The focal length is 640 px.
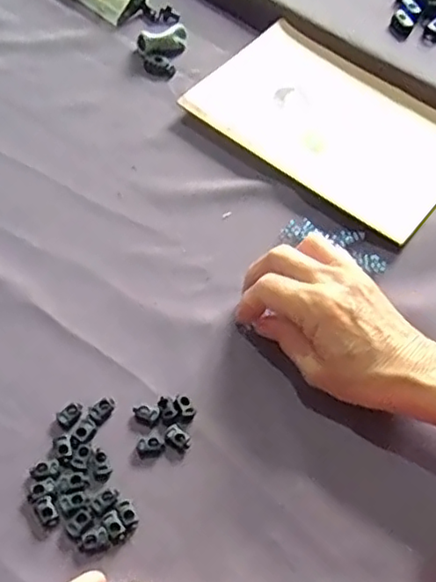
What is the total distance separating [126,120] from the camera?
51.0cm

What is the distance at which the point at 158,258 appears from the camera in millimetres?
445

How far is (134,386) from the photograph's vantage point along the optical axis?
38.7 centimetres

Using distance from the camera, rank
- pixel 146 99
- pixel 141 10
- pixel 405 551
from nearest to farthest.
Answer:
pixel 405 551, pixel 146 99, pixel 141 10

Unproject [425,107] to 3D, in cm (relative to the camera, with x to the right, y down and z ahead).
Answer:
(17.2, -15.3, 52.9)

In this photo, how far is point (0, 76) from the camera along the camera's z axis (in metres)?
0.524

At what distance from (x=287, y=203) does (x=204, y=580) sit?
0.268 m

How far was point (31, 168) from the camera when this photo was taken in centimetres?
47.5

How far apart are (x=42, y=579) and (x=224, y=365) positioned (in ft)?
0.510

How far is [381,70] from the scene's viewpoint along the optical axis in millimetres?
545

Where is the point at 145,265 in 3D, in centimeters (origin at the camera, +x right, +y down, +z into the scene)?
(-5.0, -1.7, 44.0)

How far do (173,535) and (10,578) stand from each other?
3.37 inches

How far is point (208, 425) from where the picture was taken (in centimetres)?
37.9

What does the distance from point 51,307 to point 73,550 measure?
0.496ft

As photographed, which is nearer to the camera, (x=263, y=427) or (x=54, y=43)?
(x=263, y=427)

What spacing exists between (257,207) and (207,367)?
141mm

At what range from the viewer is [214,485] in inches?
14.25

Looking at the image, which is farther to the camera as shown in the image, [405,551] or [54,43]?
[54,43]

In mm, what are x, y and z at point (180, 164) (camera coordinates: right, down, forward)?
(-29, -98, 494)

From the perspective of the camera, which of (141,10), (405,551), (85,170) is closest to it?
(405,551)

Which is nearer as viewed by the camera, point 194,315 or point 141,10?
point 194,315

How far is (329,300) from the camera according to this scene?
1.166 ft

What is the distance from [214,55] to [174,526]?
39.6 centimetres
